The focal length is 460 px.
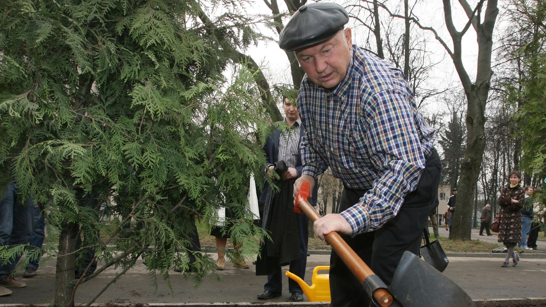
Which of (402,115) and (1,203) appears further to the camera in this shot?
(1,203)

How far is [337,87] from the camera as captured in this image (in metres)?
2.48

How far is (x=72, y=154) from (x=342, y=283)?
1866 millimetres

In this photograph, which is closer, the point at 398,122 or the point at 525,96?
the point at 398,122

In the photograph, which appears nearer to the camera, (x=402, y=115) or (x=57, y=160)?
(x=402, y=115)

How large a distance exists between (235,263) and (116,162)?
4.59 metres

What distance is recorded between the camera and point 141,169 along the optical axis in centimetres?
330

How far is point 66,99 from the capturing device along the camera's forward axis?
3.15 m

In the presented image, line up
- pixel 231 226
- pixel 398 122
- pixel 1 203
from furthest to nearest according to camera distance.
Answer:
pixel 1 203, pixel 231 226, pixel 398 122

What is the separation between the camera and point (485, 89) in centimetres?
1365

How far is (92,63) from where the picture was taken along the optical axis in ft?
10.6

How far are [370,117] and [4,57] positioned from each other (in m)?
2.38

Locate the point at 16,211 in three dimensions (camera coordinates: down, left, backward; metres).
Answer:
(0.72, 3.18, -5.67)

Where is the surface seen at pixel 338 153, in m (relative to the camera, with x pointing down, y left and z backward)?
(0.00, -0.38, -2.63)

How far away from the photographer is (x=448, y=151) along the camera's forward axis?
43.5 meters

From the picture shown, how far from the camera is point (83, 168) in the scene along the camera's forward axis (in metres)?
2.98

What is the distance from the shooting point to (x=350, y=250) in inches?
77.0

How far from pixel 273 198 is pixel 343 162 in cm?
279

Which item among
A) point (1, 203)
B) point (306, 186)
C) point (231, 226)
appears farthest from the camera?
point (1, 203)

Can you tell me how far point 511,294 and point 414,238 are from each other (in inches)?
186

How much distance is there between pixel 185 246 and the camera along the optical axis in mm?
3463

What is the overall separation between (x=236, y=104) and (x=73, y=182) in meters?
1.26

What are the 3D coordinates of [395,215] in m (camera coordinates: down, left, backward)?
(0.31, -0.61, -2.28)
